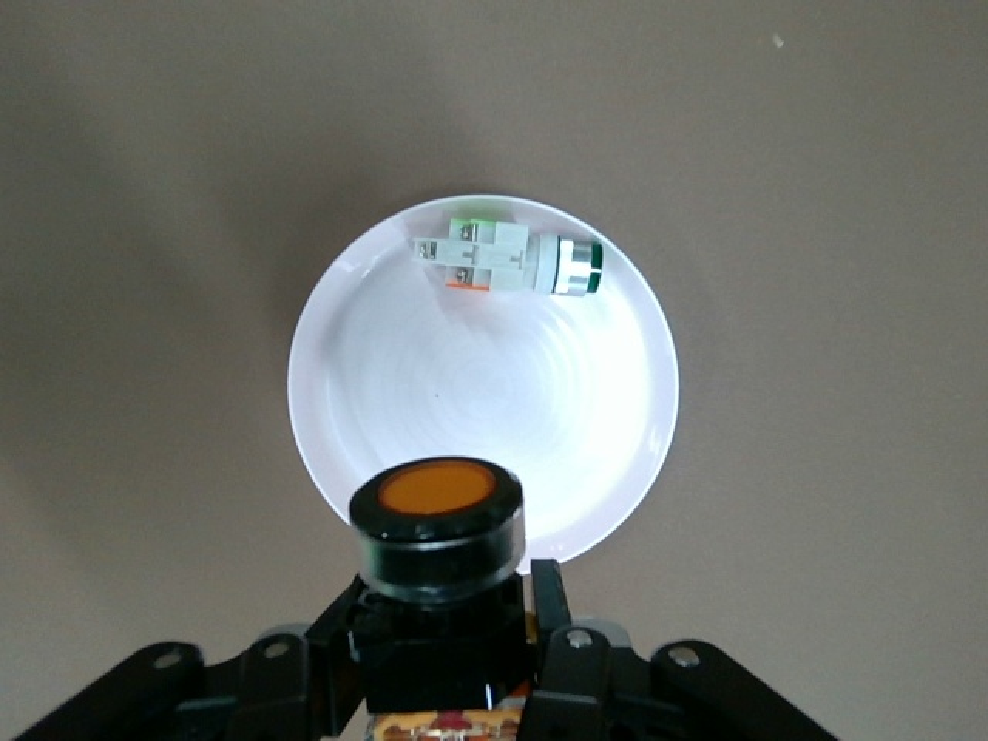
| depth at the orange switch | 113 mm |
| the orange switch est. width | 32 mm |
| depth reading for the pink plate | 300 mm |
